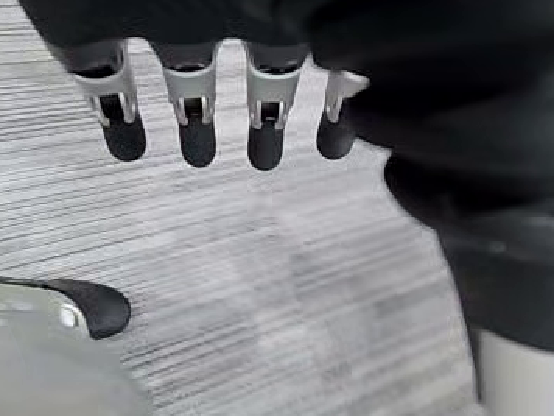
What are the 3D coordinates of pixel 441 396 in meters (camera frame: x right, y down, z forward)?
(0.257, 0.298, 0.767)

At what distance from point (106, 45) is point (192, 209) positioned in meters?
0.559

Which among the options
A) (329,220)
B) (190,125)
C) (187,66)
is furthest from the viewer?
(329,220)

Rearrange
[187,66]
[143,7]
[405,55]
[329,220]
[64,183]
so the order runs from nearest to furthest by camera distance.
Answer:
[405,55]
[143,7]
[187,66]
[64,183]
[329,220]

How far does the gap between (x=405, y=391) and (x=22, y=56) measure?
0.713 metres

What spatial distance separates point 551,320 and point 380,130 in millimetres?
39

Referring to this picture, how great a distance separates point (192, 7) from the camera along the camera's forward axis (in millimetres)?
83

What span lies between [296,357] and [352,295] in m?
0.128

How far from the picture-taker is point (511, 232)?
6.7cm

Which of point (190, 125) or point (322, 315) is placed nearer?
point (190, 125)

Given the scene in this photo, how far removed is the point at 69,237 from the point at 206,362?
23.8 centimetres

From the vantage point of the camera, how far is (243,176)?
68.9cm

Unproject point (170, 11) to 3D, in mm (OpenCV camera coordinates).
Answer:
(-19, -34, 85)

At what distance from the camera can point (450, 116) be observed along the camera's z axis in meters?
0.062

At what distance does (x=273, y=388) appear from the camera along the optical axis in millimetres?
662

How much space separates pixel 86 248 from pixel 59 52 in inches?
21.07

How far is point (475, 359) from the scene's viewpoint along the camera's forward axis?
0.327ft

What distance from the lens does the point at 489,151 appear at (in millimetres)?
62

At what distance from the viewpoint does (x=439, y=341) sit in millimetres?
781

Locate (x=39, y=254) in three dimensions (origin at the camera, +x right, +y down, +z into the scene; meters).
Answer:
(-0.288, 0.057, 0.573)

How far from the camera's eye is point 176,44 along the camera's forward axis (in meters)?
0.100

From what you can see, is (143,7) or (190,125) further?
(190,125)

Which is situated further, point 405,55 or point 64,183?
point 64,183
